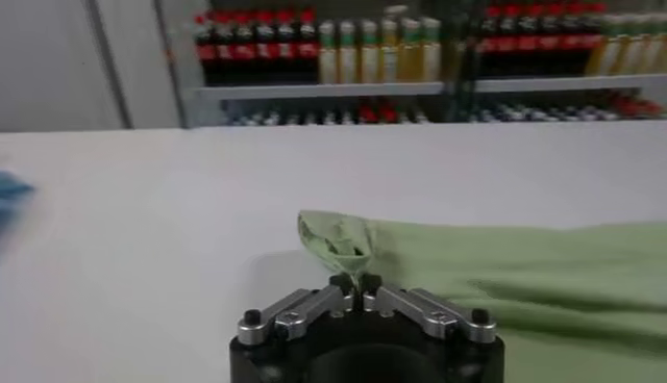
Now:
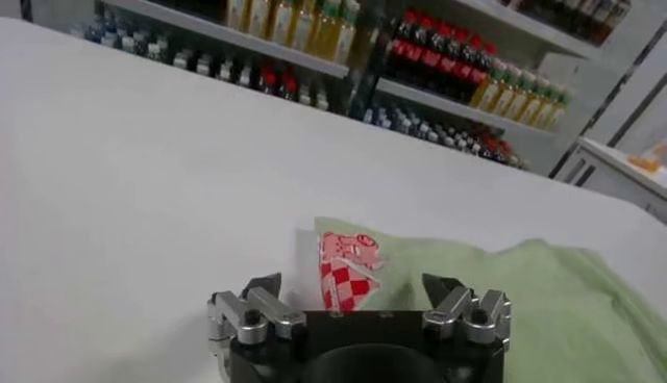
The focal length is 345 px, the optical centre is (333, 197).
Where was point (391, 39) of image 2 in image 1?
[478, 40]
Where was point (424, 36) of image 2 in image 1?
[513, 24]
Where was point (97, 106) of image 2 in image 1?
[275, 171]
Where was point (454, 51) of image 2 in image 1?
[551, 26]
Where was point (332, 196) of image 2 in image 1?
[489, 194]
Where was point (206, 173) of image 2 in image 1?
[374, 199]
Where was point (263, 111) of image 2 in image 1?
[393, 140]
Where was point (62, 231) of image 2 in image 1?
[297, 262]
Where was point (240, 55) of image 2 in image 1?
[338, 105]
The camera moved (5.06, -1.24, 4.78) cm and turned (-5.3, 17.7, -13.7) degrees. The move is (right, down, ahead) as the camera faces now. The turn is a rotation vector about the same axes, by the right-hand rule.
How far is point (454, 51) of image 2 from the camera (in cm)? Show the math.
Same point in image 1: (551, 26)
Lens distortion: small
With the camera's turn undone = (551, 26) rotated by (5.3, -17.7, 13.7) degrees = (462, 53)
Shift in x = 462 - 454 = 8 px, too small to triangulate
Estimated depth: about 126.5 cm
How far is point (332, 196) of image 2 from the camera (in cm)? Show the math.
Same point in image 1: (489, 194)
Lens distortion: small
With the camera's turn undone = (489, 194) rotated by (5.3, -17.7, 13.7) degrees = (374, 186)
Shift in x = 374 - 332 = 42 px
Pixels from centre = 374 - 333 = 41 px
Depth = (focal length * move right - pixels from centre * move ahead) / shift = (345 * 5.06 - 41 * 4.78) / 42 = (1745.7 - 195.98) / 42 = 1549.72 / 42 = 36.9 cm
